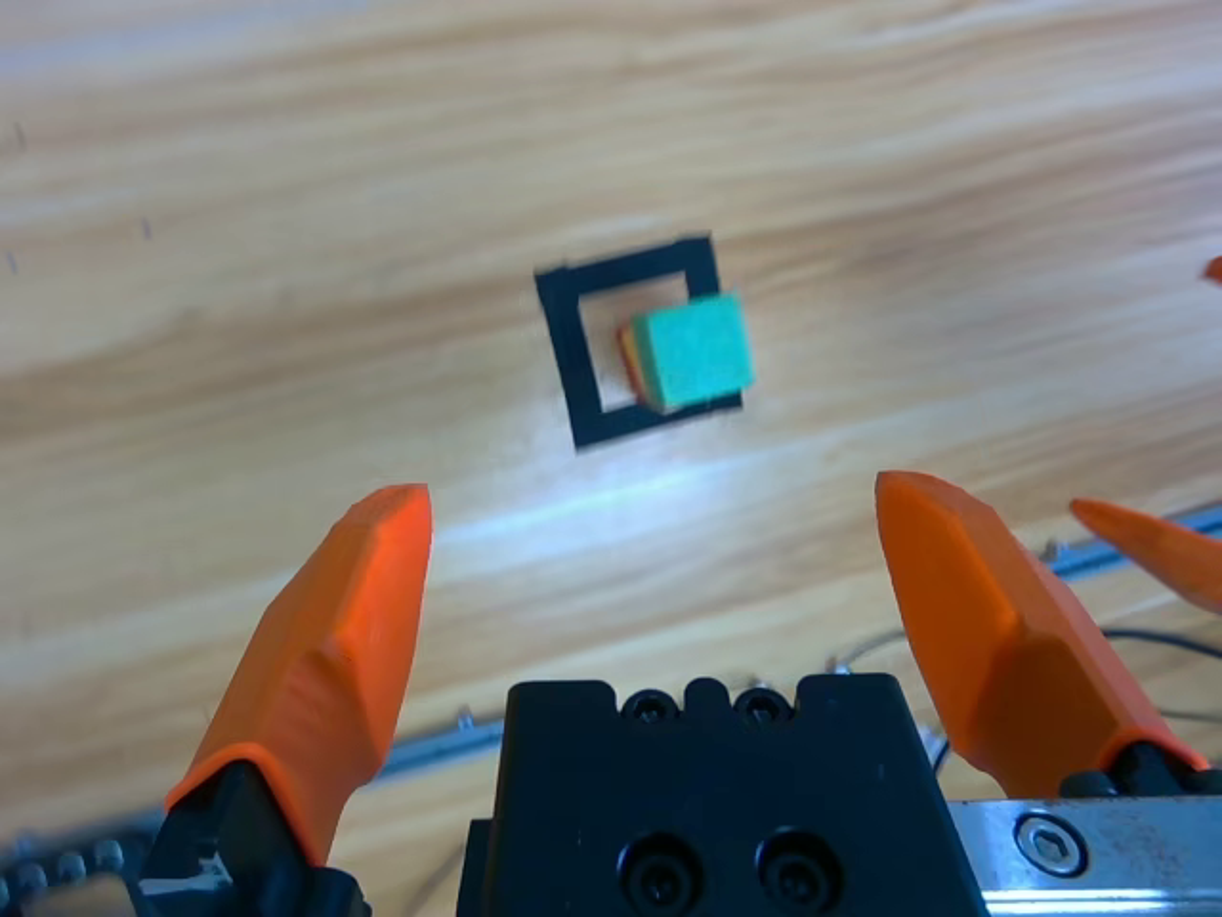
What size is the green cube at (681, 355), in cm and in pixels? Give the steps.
True size ≈ 5.2 cm
Edge pixels: (640, 366), (745, 339)
Size in pixels = √((745 - 640)² + (366 - 339)²) = 108 px
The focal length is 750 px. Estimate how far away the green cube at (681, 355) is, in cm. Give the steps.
Depth = focal length · true size / size in pixels = 750 · 5.2 / 108 = 36.1 cm
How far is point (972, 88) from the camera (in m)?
0.430
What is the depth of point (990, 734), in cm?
10.3
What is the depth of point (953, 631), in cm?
11.0
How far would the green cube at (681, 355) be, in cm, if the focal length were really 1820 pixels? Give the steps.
Depth = focal length · true size / size in pixels = 1820 · 5.2 / 108 = 87.6 cm
